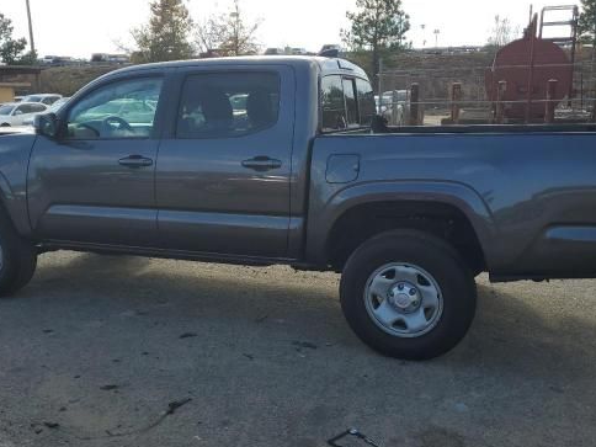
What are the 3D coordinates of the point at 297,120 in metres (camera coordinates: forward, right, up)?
(4.37, -0.01, 0.70)

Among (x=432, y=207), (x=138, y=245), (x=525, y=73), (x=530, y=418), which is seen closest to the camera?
(x=530, y=418)

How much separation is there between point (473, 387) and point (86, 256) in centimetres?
461

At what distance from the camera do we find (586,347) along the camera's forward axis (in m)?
4.39

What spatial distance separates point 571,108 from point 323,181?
16636mm

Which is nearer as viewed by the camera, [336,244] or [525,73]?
[336,244]

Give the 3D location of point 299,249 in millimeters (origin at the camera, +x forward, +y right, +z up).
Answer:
(4431, 12, -179)

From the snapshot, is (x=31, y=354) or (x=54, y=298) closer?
(x=31, y=354)

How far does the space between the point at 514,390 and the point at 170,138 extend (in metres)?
2.89

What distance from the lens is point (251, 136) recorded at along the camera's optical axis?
4484 millimetres

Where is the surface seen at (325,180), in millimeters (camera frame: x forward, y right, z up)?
(4207, 180, 281)

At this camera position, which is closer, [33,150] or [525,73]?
[33,150]

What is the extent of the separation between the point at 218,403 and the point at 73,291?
2.65m

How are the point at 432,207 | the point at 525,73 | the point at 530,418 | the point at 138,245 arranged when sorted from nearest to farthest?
the point at 530,418 < the point at 432,207 < the point at 138,245 < the point at 525,73

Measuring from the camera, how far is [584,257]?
3.79 meters

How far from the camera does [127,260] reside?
22.2 ft

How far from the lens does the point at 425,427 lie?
3.35m

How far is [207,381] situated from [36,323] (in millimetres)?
1779

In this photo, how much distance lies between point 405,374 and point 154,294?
8.30 ft

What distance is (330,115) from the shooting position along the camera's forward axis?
4728 mm

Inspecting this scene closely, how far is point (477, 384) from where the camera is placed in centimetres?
385

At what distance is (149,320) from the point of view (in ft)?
16.2

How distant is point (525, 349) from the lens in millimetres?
4375
